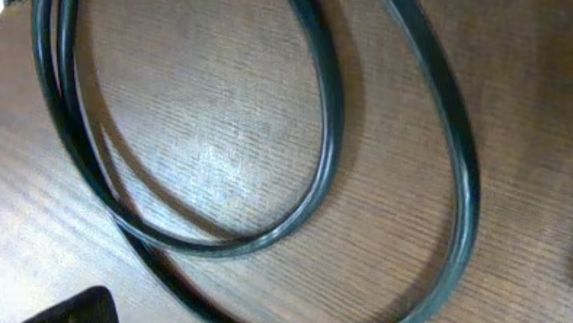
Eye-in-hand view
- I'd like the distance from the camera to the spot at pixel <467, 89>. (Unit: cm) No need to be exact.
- It's roughly 10 cm from the lens.
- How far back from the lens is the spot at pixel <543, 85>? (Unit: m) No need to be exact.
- 0.09 m.
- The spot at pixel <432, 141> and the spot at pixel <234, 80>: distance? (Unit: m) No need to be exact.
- Straight line: 0.06 m.
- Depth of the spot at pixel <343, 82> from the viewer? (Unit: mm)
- The depth is 121 mm.
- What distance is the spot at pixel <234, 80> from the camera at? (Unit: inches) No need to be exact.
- Looks like 6 in.
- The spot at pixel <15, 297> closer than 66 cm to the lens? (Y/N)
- Y
